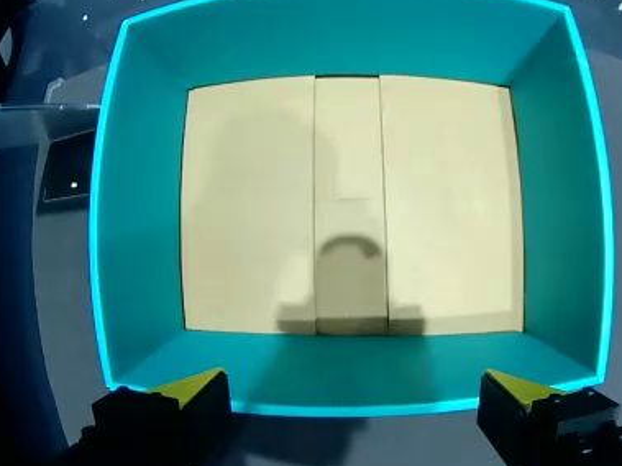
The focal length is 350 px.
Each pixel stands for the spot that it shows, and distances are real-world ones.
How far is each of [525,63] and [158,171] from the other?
37.1 centimetres

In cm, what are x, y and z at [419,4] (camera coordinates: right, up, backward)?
(7.5, 18.0, -21.7)

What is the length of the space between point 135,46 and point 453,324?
15.64 inches

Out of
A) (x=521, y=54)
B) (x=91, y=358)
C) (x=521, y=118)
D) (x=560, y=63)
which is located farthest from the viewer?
(x=91, y=358)

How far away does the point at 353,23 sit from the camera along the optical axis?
0.251 metres

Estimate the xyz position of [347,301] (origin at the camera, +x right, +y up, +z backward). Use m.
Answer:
(0.034, -0.065, -0.326)

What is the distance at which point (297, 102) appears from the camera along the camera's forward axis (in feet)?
1.114

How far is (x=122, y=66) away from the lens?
0.236 meters

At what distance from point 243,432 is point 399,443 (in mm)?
175

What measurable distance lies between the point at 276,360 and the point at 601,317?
251 mm

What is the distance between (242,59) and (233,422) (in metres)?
0.381

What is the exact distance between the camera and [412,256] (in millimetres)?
320

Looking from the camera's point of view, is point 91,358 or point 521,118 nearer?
point 521,118

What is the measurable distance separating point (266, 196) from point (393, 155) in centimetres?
12.9

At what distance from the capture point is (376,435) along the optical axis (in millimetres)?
323

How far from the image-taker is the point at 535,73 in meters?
0.248

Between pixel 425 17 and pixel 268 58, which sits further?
pixel 268 58

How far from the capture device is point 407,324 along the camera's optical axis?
31.7 cm

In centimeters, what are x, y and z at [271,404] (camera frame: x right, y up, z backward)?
(-2.8, -10.6, -19.9)

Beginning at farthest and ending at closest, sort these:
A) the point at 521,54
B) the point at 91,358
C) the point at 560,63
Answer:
the point at 91,358
the point at 521,54
the point at 560,63

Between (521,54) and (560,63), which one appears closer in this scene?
(560,63)

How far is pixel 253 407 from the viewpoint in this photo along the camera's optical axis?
19.8 centimetres

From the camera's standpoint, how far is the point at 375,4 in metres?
0.224
